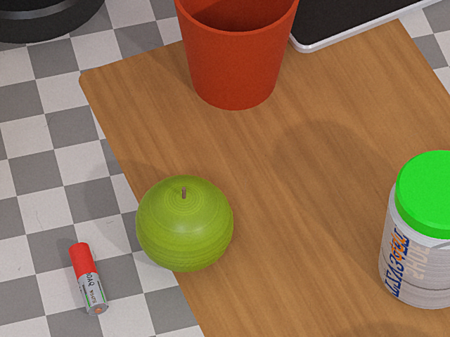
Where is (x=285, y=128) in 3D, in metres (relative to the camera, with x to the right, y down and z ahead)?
(0.043, -0.028, 1.109)

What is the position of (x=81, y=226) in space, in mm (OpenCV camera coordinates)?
(-97, 39, 1058)

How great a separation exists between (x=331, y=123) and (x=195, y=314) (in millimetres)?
186

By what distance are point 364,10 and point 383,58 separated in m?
0.042

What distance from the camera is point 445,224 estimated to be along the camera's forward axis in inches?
37.17

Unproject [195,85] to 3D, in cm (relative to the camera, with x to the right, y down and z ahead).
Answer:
(-2.2, -6.0, 111.9)

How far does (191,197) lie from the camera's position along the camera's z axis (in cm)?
100.0

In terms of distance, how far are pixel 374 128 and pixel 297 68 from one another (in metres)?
0.077

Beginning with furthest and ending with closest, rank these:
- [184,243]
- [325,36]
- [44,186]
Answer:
[325,36]
[44,186]
[184,243]

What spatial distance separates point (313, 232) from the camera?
3.468 ft

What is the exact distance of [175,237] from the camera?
99.3cm

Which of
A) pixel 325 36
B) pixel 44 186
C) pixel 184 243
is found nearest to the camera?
pixel 184 243

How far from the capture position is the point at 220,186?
1079 millimetres

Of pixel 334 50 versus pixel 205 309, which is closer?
pixel 205 309

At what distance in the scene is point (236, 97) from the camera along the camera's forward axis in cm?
110.2

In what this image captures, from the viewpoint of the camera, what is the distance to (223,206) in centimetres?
100.9

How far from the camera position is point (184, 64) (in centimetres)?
114.3

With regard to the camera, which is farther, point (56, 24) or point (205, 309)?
point (56, 24)

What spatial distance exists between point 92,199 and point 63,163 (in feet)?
0.123

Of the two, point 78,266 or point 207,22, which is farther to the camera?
point 207,22

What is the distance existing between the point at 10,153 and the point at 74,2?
0.412 feet

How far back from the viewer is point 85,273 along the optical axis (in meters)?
1.019

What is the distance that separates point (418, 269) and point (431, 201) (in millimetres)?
51
